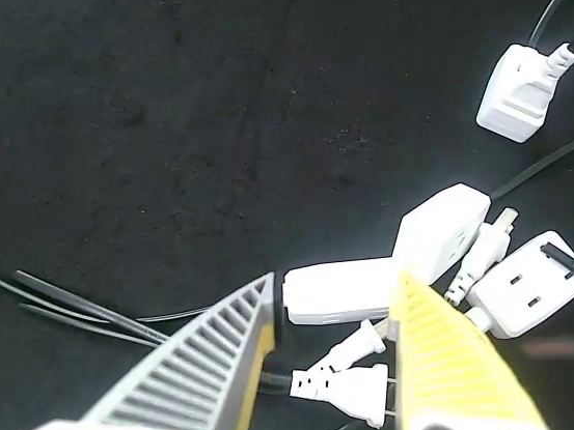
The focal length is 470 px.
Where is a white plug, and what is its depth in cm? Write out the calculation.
Location: (520, 88)
Edges: (494, 68), (550, 99)
Apparent span = √((550 − 494)² + (99 − 68)²) = 64 px
Real span ≈ 3.5 cm
Depth = focal length × real span / apparent span = 470 × 3.5 / 64 = 25.7 cm
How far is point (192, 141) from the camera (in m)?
0.239
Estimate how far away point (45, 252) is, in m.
0.213
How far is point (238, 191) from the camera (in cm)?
23.2
